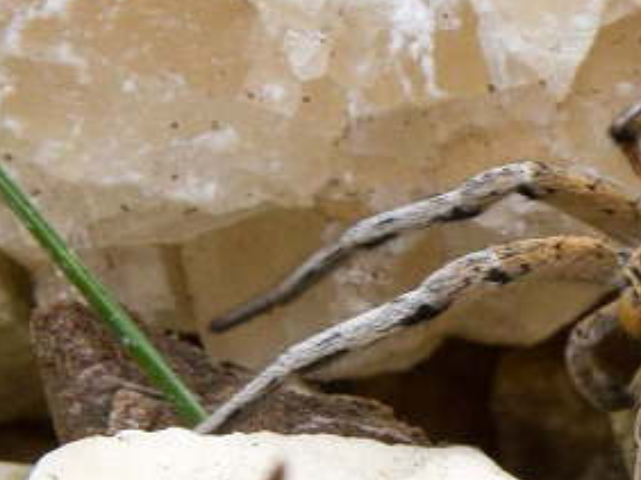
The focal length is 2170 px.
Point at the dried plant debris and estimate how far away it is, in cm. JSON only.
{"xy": [137, 406], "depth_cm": 12.7}
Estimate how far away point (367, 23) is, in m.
0.14
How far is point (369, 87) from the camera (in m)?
0.14
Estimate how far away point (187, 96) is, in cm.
13.6
